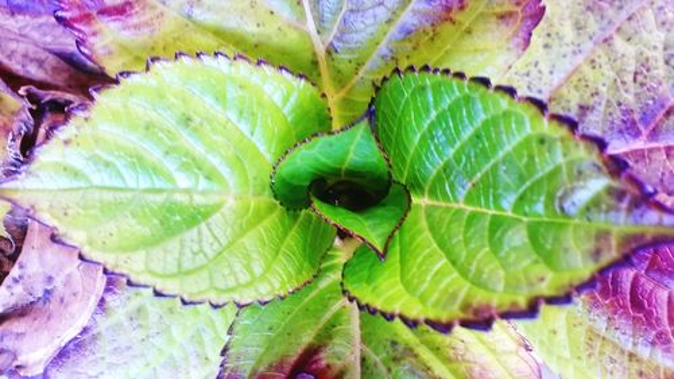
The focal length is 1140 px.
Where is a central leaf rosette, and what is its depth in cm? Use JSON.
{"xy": [344, 184], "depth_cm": 24.9}
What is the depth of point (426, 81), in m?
0.223
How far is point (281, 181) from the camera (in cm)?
23.7
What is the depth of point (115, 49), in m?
0.253
